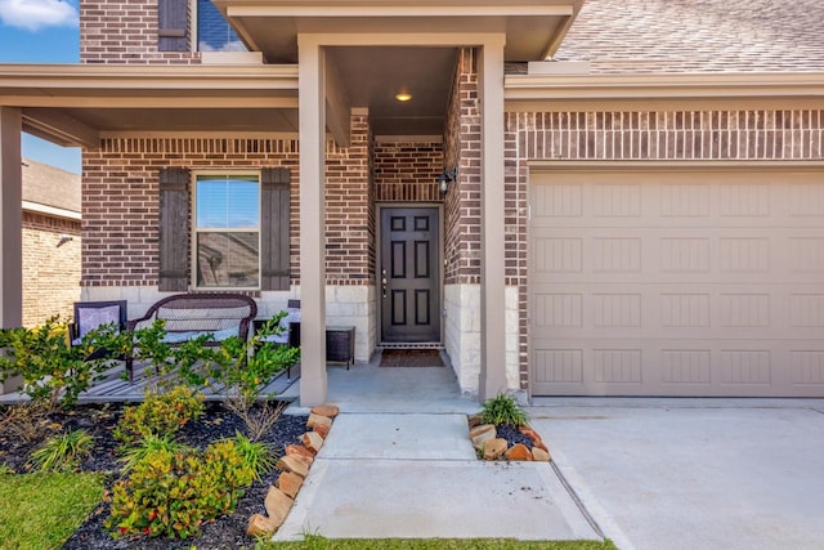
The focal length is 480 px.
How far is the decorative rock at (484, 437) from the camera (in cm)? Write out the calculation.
Endpoints: (470, 437), (495, 437)
Physical span ~ 17.2 cm
Span in pixels = 495 - 470 = 25 px
Depth = focal length * physical span / span in pixels = 480 * 17.2 / 25 = 330.2 cm
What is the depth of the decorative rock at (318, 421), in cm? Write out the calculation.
Endpoints: (307, 419), (331, 424)
Physical span ~ 18.0 cm
Span in pixels = sqrt((331 - 307)**2 + (424 - 419)**2) = 25 px
Depth = focal length * physical span / span in pixels = 480 * 18.0 / 25 = 345.6 cm
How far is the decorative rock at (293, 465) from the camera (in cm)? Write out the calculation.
Endpoints: (277, 461), (308, 471)
Physical span ~ 18.6 cm
Span in pixels = sqrt((308 - 277)**2 + (471 - 461)**2) = 33 px
Depth = focal length * physical span / span in pixels = 480 * 18.6 / 33 = 270.5 cm
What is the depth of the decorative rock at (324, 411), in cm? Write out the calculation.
Endpoints: (311, 408), (339, 413)
Physical span ~ 21.9 cm
Span in pixels = sqrt((339 - 311)**2 + (413 - 408)**2) = 28 px
Depth = focal length * physical span / span in pixels = 480 * 21.9 / 28 = 375.4 cm
